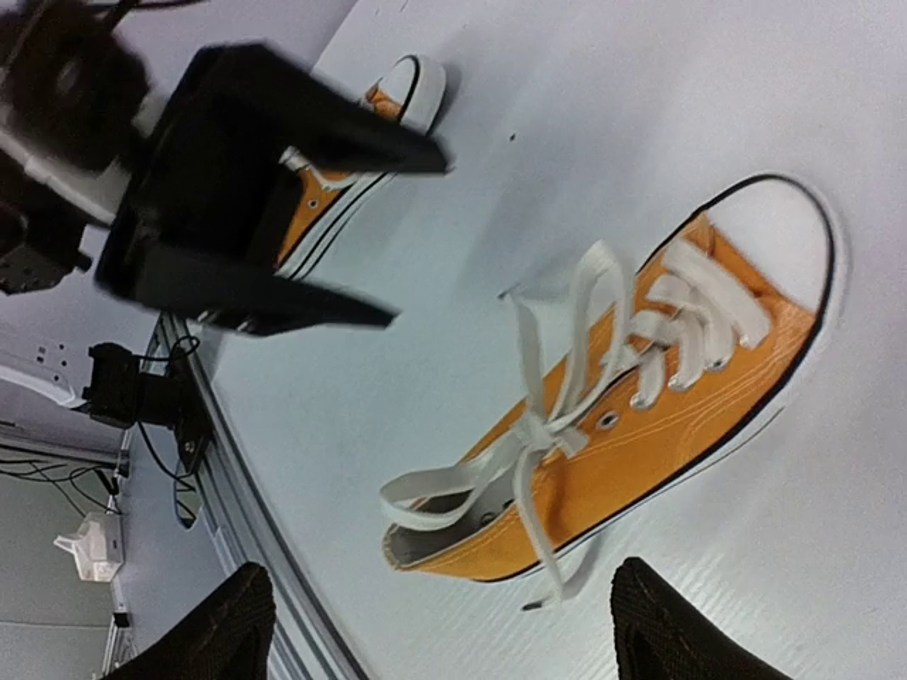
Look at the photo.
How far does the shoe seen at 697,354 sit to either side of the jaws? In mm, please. right 93
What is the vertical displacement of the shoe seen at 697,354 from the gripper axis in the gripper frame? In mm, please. up 9
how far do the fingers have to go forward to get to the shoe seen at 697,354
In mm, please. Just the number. 84
